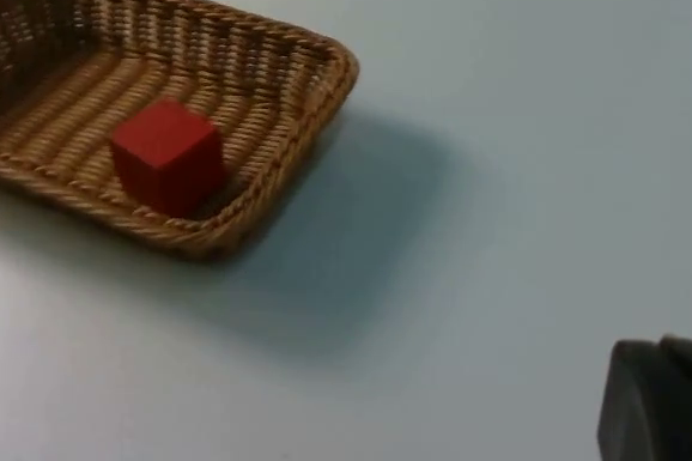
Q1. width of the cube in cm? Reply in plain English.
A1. I'd say 7.1 cm.

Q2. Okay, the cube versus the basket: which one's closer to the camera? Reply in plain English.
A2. The cube, I think.

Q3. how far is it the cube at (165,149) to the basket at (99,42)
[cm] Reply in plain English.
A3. Roughly 20.2 cm in a straight line.

